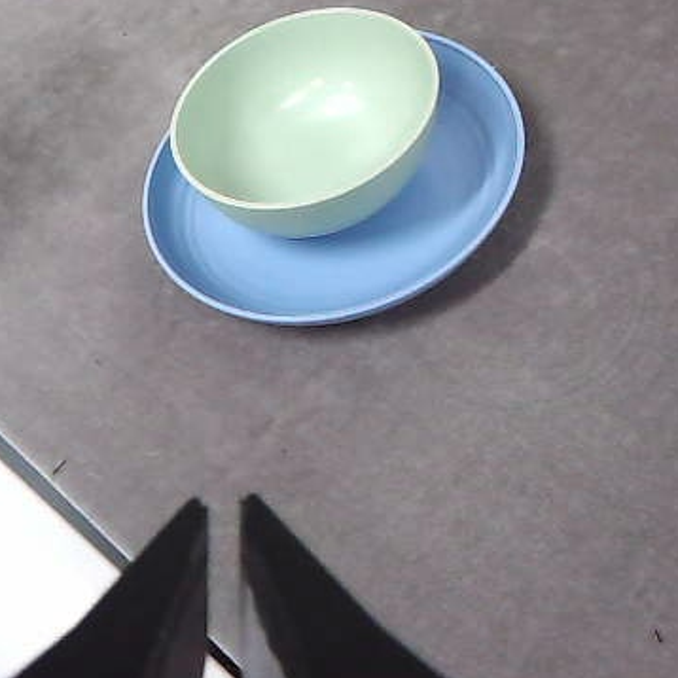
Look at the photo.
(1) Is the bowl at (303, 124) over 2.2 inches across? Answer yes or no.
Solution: Yes.
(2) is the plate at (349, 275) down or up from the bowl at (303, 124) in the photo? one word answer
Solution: Down.
